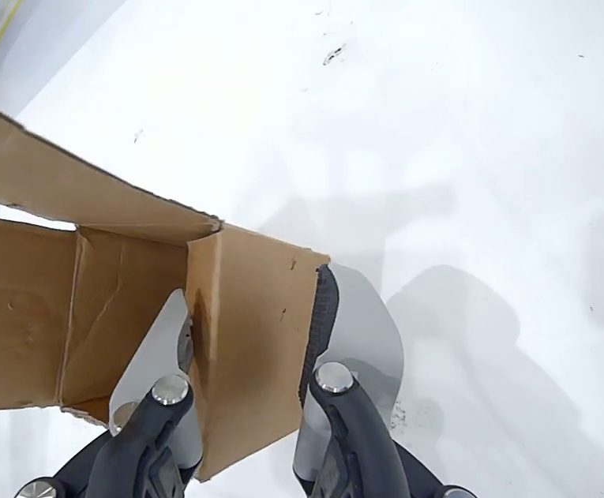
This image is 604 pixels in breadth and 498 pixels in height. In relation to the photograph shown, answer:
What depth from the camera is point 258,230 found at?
0.716 ft

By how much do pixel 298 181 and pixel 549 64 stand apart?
11.5 cm

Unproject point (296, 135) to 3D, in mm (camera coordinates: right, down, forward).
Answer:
(-7, -59, 211)

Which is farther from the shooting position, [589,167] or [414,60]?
[414,60]

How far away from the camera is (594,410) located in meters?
0.118

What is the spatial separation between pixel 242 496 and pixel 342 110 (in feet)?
0.699

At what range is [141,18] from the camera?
0.336m

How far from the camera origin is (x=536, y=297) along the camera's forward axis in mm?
133

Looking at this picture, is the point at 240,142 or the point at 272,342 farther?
the point at 240,142

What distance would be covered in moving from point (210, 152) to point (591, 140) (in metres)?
0.202

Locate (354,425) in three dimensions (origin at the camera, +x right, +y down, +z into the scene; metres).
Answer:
(0.010, 0.036, 0.074)

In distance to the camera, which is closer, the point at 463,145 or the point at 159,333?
the point at 159,333

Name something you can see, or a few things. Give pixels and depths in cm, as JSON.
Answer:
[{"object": "carton", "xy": [97, 311], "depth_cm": 15.7}]

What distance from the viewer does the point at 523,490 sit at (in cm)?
12.4

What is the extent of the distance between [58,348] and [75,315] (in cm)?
1.6

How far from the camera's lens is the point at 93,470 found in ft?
0.202

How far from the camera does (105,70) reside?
36.2 cm

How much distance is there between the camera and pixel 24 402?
0.142m
